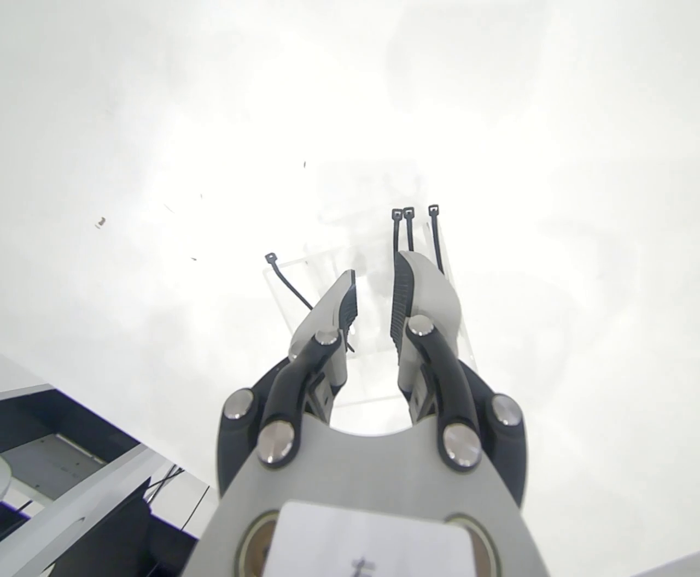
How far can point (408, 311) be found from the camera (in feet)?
0.318

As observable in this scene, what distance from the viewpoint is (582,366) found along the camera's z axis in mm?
158

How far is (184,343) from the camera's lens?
202 mm

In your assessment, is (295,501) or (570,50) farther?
(570,50)

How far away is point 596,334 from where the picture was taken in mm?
152

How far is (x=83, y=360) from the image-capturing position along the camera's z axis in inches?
8.87

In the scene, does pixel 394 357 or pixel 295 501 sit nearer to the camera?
pixel 295 501

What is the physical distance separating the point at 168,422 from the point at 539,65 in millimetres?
389

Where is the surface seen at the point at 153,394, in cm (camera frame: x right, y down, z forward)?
(-20.1, 11.6, 22.6)

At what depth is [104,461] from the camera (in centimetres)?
48.0

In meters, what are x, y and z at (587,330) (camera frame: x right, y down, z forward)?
(0.134, 0.038, 0.152)

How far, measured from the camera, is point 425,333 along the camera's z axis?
0.082 meters

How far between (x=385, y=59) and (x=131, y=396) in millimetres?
345

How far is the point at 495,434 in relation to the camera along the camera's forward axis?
0.062 metres

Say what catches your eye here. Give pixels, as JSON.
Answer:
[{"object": "zip ties", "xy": [407, 213]}]

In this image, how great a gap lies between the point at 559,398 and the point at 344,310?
0.167 metres

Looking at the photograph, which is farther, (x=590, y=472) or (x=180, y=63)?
(x=590, y=472)

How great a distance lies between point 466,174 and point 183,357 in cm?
25.8
